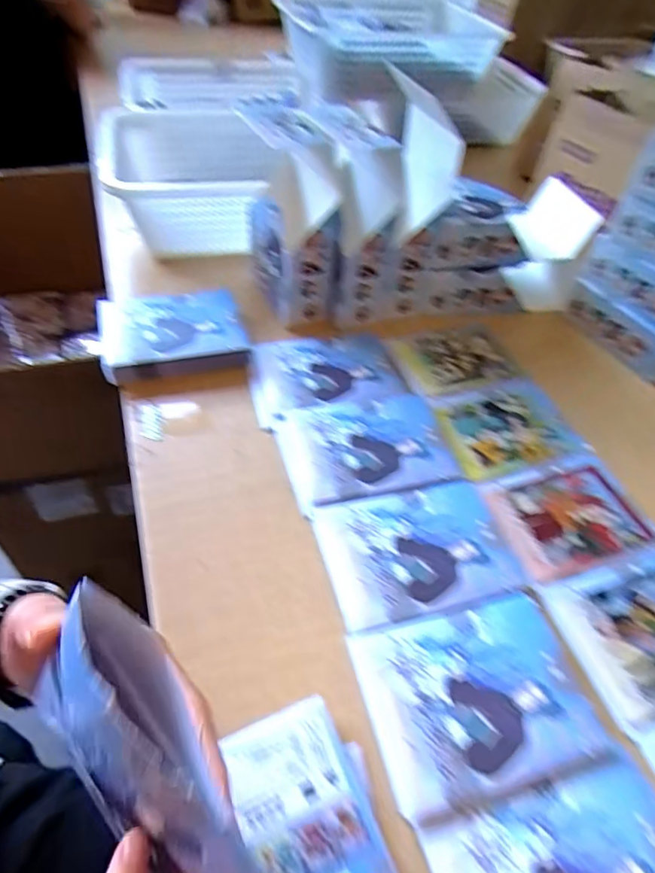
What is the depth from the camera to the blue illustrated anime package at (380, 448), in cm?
49.7
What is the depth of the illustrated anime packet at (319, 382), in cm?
56.4
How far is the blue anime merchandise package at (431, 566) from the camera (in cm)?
42.6
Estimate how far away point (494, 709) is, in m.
0.35
